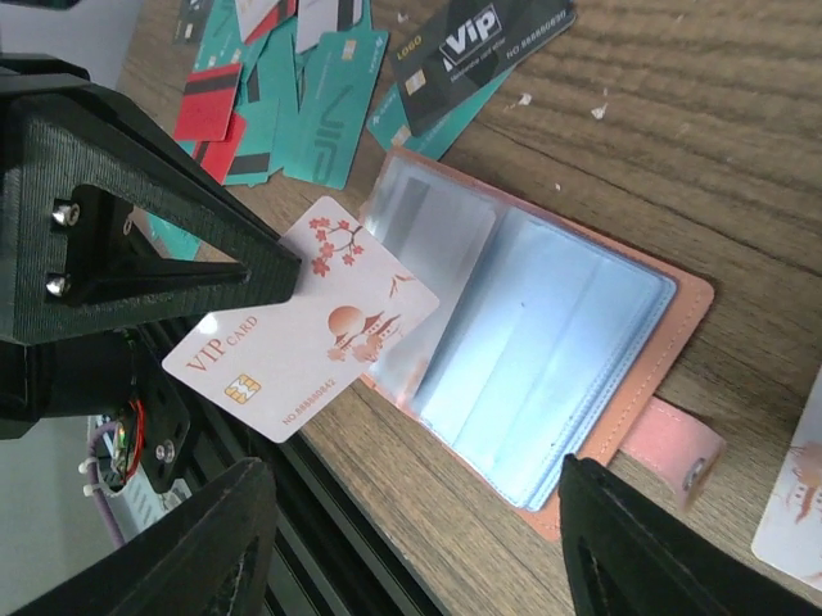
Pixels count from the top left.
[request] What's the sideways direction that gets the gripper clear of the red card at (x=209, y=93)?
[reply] right
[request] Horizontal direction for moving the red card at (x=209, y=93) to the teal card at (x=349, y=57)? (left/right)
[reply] right
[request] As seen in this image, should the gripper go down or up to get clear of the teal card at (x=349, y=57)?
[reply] down
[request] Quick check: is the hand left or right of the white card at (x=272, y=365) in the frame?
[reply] right
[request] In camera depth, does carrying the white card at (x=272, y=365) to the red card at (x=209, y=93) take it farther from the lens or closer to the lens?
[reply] farther
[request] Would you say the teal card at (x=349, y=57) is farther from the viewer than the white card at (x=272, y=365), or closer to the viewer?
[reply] farther
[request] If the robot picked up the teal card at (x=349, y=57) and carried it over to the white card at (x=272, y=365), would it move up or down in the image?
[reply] down
